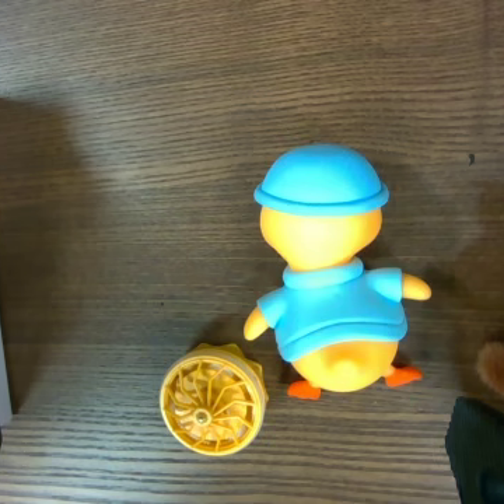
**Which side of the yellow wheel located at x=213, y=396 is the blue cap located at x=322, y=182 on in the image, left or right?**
right

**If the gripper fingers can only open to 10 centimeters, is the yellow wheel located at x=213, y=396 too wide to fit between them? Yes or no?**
no

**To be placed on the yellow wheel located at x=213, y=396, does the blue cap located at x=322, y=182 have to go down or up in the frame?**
down

